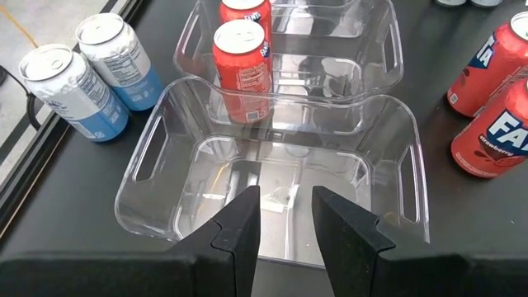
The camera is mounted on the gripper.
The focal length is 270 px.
**Question:** Please tell me the depth of the light blue can at (110, 45) as seen from the camera. (in centimetres)
**Answer:** 30.3

**Question:** Please tell me the depth of the red can at (496, 68) as seen from the camera. (in centimetres)
**Answer:** 30.4

**Question:** Please tell me if, in the camera image, the end effector must shift up or down to be aimed at the red can at (496, 68).
**Answer:** up

**Question:** The gripper must shift which way to line up with the light blue can at (110, 45), left or right?
**Answer:** left

**Question:** In order to align with the red can at (496, 68), should the arm translate left or right?
**Answer:** right

